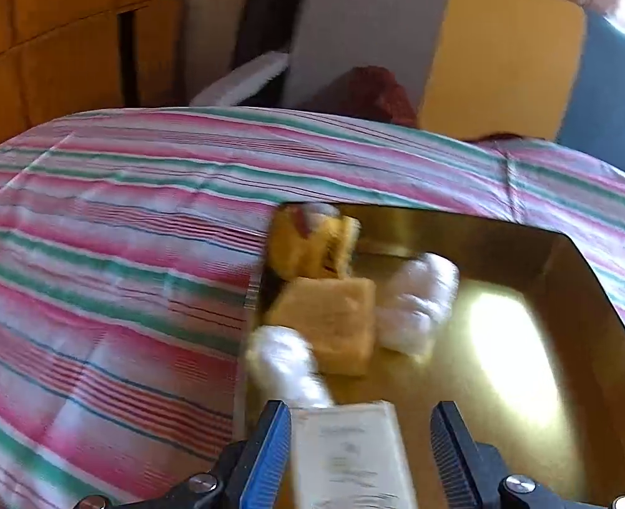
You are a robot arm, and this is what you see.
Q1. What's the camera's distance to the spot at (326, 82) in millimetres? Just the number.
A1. 969

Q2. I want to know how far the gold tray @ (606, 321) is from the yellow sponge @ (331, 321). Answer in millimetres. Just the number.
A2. 222

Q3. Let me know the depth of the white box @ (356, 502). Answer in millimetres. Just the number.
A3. 139

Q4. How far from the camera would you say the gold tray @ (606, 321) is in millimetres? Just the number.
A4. 240

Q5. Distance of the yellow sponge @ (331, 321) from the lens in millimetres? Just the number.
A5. 239

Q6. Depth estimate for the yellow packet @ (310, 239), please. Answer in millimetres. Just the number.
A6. 276

